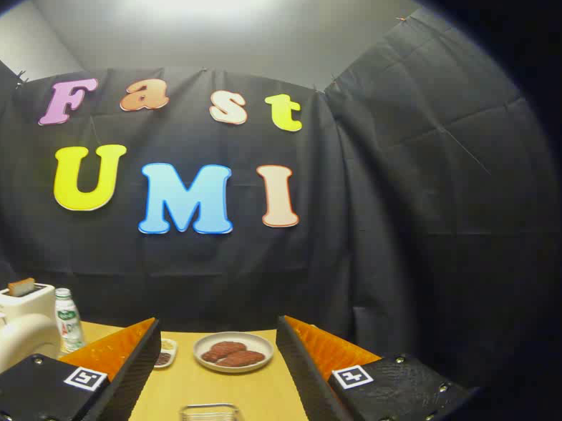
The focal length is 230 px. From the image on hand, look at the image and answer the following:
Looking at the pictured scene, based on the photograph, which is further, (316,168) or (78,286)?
(316,168)

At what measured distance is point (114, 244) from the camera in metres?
0.653

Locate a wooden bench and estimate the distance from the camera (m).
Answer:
[259, 399], 0.257 m

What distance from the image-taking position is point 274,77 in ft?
3.763

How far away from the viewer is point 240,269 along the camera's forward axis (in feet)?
2.735

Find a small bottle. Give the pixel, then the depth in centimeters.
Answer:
[69,319], 27.9 centimeters

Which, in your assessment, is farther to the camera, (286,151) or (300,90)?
(300,90)

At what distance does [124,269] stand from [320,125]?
117.1 cm

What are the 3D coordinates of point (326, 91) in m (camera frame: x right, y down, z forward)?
(0.315, -0.807, 1.224)

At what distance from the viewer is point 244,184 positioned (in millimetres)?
927

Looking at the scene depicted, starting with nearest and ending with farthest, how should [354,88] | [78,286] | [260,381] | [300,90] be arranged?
1. [260,381]
2. [78,286]
3. [354,88]
4. [300,90]

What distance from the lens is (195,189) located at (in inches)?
32.84

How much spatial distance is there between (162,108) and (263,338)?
41.66 inches

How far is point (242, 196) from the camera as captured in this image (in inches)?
35.80

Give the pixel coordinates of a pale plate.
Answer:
(19,342)

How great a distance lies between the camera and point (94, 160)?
0.678 m

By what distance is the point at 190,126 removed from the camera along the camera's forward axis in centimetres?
88.3

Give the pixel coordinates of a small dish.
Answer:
[166,354]

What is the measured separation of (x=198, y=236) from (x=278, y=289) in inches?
15.41

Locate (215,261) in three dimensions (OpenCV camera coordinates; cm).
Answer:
(-23.0, 21.0, 80.1)

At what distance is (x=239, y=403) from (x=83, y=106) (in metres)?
1.308

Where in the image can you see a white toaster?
[19, 301]
